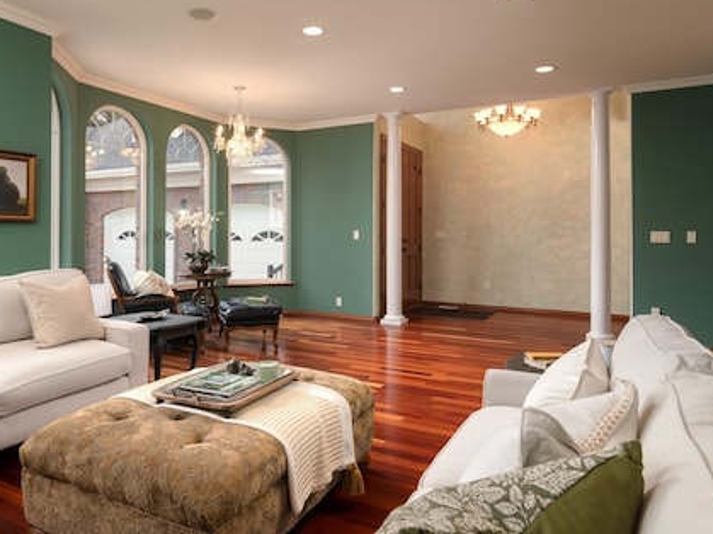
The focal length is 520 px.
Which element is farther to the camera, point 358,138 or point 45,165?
point 358,138

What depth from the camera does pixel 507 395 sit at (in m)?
2.14

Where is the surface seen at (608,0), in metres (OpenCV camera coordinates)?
(1.66, -1.76, 3.37)

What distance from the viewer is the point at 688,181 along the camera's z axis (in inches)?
197

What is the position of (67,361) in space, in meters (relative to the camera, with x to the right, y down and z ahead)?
(-1.51, 0.50, 2.75)

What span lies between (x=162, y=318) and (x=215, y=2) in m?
2.29

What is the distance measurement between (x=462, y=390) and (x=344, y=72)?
314 cm

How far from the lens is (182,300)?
6.42 meters

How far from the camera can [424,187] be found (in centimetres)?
852

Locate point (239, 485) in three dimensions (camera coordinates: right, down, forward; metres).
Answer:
(-0.35, 0.66, 1.56)

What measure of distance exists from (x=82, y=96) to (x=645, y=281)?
593 centimetres

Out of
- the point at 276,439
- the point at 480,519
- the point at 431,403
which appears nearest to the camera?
the point at 480,519

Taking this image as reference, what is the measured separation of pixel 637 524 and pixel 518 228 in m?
7.37

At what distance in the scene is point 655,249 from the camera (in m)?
5.21

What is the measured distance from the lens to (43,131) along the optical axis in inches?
155

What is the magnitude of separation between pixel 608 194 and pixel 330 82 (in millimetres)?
3139

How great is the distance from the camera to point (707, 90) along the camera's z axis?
4929mm

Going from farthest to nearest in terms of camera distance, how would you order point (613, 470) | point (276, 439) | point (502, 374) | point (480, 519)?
point (502, 374) → point (276, 439) → point (613, 470) → point (480, 519)

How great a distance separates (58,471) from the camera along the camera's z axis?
1.75 m

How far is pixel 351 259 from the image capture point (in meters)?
7.02

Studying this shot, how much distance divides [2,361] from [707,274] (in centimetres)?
569

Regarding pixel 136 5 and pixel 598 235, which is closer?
pixel 136 5
